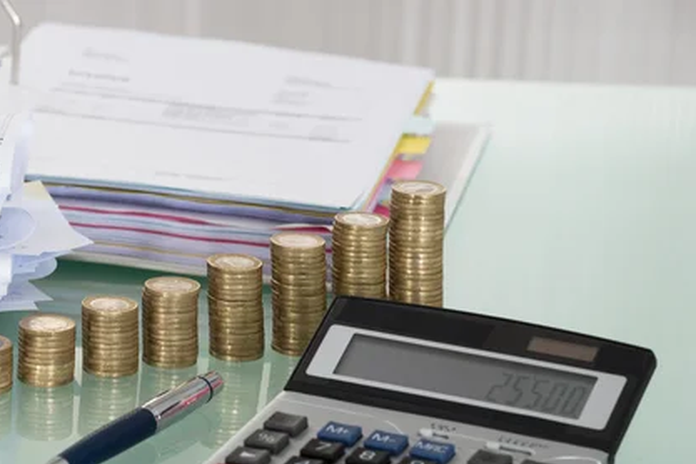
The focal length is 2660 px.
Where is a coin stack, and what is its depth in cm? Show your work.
Position in the image: (418, 242)
Opposite edges: (416, 302), (418, 181)
Size in the image = sqrt((418 - 416)^2 + (302 - 181)^2) = 121 px
Physical size: about 5.5 cm
Distance = focal length * physical size / size in the image = 2660 * 5.5 / 121 = 120.9 cm
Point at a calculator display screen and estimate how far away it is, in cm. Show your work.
Position in the image: (468, 374)
Opposite edges: (344, 354), (588, 398)
Size in the image = sqrt((588 - 344)^2 + (398 - 354)^2) = 248 px
Physical size: about 9.7 cm
Distance = focal length * physical size / size in the image = 2660 * 9.7 / 248 = 104.0 cm
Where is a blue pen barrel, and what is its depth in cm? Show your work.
Position in the image: (110, 439)
Opposite edges: (67, 463), (154, 418)
Size in the image = sqrt((154 - 67)^2 + (463 - 418)^2) = 98 px
Physical size: about 3.8 cm
Distance = focal length * physical size / size in the image = 2660 * 3.8 / 98 = 103.1 cm
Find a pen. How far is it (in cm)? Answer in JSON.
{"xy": [132, 428], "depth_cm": 103.7}
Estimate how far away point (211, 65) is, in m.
1.532
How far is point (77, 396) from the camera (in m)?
1.115
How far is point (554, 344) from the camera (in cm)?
104.8
